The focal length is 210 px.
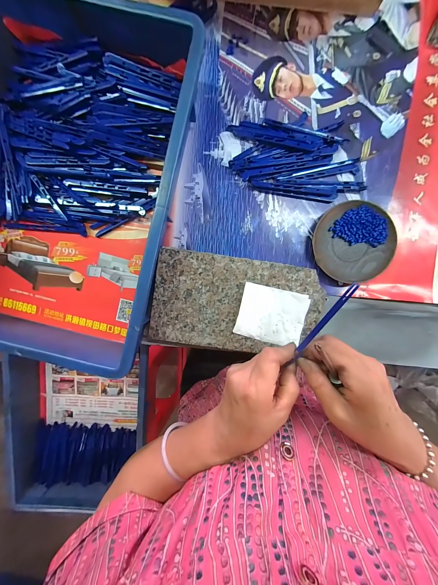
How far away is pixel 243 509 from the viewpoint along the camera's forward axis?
176 millimetres

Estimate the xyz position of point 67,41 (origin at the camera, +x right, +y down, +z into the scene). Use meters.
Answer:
(-0.206, -0.341, 0.290)

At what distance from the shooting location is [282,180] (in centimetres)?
31.1

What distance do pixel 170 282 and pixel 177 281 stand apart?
0.034 ft

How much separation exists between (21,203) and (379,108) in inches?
21.37

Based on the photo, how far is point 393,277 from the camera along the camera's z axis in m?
0.320

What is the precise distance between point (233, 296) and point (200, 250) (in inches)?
3.48

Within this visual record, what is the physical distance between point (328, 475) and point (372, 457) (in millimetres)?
47

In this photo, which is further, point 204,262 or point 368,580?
point 204,262

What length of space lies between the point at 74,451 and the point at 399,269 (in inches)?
29.76

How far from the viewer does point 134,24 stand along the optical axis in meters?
0.257

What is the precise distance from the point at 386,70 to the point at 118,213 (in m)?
0.439

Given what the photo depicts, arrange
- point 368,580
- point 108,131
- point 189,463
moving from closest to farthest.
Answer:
1. point 368,580
2. point 189,463
3. point 108,131

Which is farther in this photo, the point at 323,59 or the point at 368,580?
the point at 323,59

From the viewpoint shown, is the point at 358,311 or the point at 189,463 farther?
the point at 358,311

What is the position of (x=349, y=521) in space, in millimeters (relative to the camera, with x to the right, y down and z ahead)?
(109, 190, 178)

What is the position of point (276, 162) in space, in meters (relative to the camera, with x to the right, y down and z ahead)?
(0.084, -0.188, 0.309)

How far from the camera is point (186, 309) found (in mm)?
309

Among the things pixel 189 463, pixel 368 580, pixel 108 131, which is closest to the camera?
pixel 368 580

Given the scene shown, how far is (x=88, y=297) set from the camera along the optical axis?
330mm

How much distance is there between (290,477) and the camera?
0.660ft

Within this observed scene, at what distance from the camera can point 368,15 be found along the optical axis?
11.78 inches

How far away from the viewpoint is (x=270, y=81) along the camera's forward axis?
31.1cm
